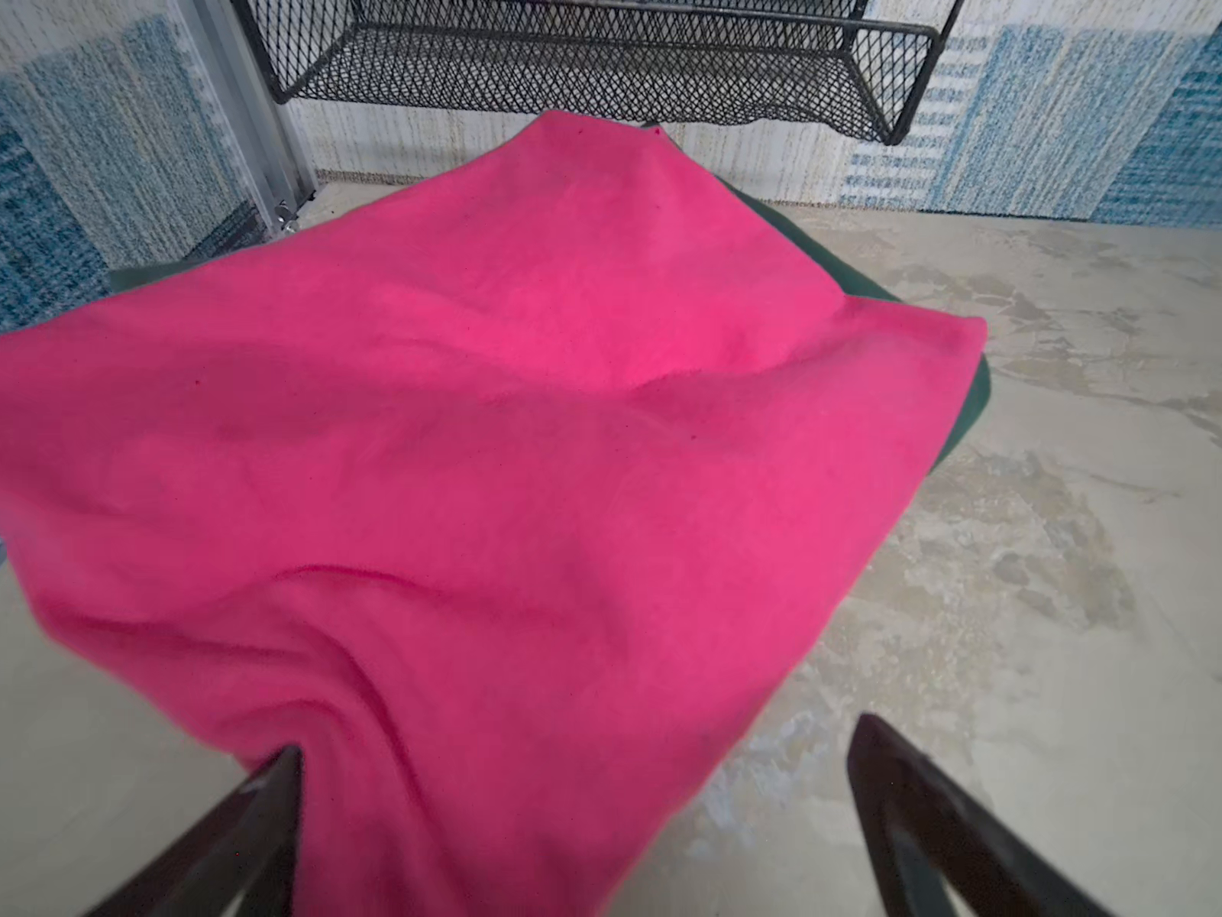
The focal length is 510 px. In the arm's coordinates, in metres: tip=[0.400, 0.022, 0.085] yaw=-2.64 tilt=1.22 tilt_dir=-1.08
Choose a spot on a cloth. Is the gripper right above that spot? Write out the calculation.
Cloth: at (453, 488)
Spot straight below the gripper: (593, 751)
Gap right in the image ≈ -0.033 m
Gap up in the image ≈ 0.048 m
Image right, in the arm's axes = (cos(yaw), sin(yaw)) = (cos(-2.64), sin(-2.64)) = (-0.877, -0.481)
Image up, in the arm's axes = (-sin(yaw), cos(yaw)) = (0.481, -0.877)
Move = gap right × image right + gap up × image up = -0.033 × (-0.877, -0.481) + 0.048 × (0.481, -0.877) = (0.052, -0.026) m
Goal = tip + move = (0.400, 0.022) + (0.052, -0.026) = (0.452, -0.004) m
Length of the move = √(0.052² + (-0.026)²) = 0.058 m
Lined up (within 0.02 m)? 0.058 ≥ 0.02, so no
